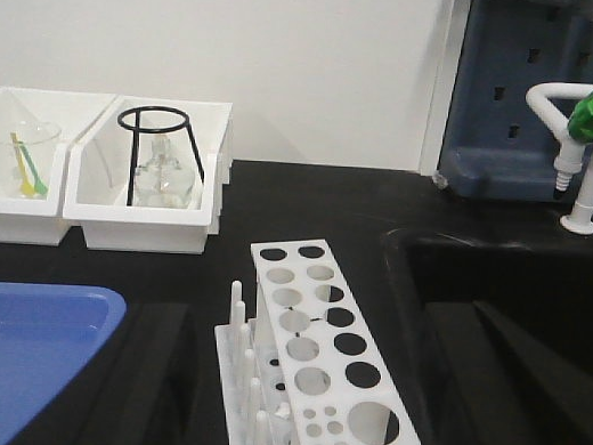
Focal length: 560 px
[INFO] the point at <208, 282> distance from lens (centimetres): 61
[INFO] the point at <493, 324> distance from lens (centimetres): 10
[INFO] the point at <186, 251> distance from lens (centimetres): 65
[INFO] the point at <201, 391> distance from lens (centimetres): 48
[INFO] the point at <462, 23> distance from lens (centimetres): 76
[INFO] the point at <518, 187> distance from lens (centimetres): 78
